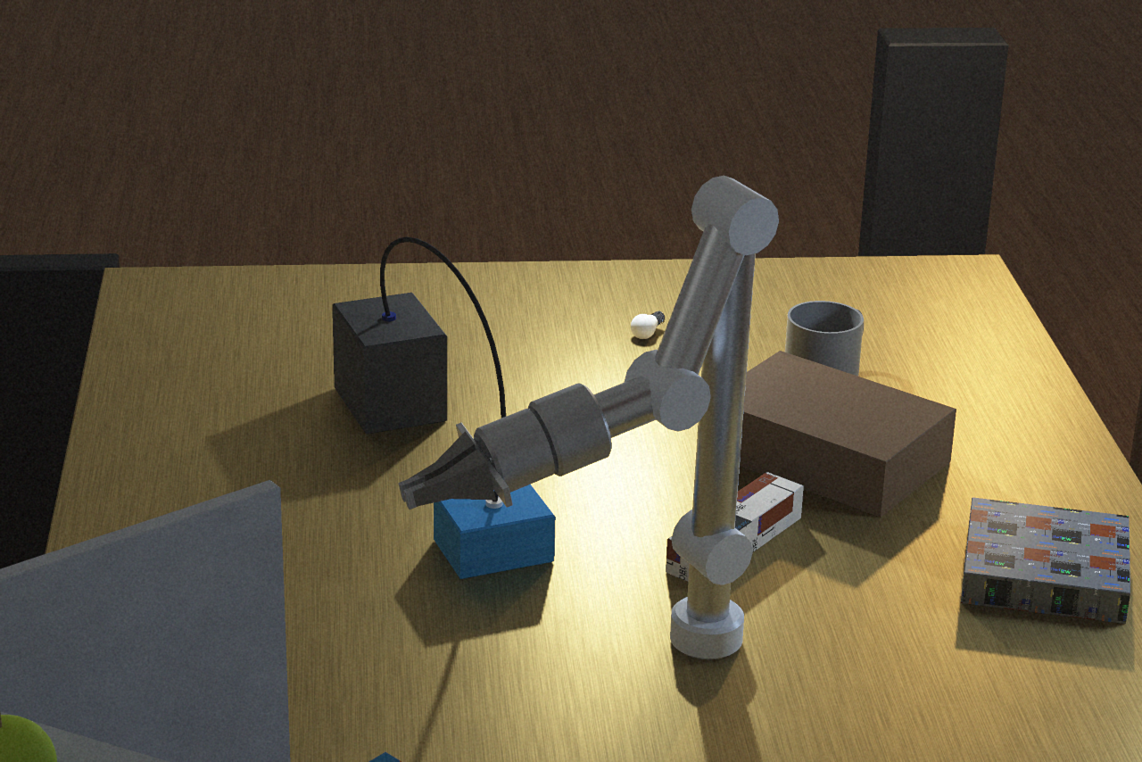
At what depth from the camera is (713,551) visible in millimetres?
2195

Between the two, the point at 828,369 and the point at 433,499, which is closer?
the point at 433,499

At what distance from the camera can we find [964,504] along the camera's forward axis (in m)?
2.53

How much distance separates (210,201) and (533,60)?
125.3 centimetres

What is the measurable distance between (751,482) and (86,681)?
98.6 cm

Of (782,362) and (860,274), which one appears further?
(860,274)

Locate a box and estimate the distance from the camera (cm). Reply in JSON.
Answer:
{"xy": [841, 433], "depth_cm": 252.6}

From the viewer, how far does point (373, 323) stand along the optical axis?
2643 mm

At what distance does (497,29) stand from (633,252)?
60.81 inches

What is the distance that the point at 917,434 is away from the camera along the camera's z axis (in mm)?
2528

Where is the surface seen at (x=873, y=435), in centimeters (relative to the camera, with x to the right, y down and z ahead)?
(32.3, 5.9, 252.2)

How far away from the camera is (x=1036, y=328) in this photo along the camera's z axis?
9.611 feet

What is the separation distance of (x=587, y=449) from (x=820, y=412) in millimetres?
601

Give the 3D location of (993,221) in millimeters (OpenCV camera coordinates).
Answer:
(966, -364, 5389)

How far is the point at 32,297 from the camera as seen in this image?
3.44 metres

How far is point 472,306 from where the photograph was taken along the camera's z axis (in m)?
2.95

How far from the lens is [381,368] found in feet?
8.56

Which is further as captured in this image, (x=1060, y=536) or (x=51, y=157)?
(x=51, y=157)
